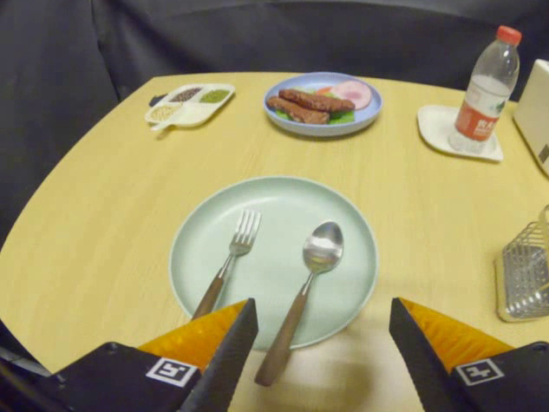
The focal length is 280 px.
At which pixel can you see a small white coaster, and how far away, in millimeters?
(436, 125), 403 millimeters

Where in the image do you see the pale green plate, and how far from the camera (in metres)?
(284,211), 0.323 metres

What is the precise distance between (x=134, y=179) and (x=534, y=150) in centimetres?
66.6

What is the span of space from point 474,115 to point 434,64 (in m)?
0.385

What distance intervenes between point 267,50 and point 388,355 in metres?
0.778

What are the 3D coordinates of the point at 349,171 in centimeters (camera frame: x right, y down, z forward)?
(10.0, -5.3, 36.5)

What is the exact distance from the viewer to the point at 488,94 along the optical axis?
0.253m

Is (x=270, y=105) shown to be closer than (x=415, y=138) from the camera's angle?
No

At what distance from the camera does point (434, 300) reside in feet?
0.757

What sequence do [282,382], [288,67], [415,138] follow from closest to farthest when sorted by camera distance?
[282,382]
[415,138]
[288,67]

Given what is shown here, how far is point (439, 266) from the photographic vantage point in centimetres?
25.4

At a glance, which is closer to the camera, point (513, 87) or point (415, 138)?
point (513, 87)

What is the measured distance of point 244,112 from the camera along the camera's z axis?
494mm

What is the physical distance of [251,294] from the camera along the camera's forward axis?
262mm

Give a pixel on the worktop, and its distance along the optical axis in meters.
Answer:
(111, 211), 0.361 meters

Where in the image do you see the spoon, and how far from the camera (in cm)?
(303, 293), 24.6 cm

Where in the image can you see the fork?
[237, 248]

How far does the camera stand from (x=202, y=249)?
300 millimetres

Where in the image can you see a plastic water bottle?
[486,94]

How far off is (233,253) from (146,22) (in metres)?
0.821

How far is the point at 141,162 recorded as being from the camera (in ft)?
1.394

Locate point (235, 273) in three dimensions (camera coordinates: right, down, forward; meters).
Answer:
(-0.042, 0.079, 0.279)

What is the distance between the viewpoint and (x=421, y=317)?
0.113 m
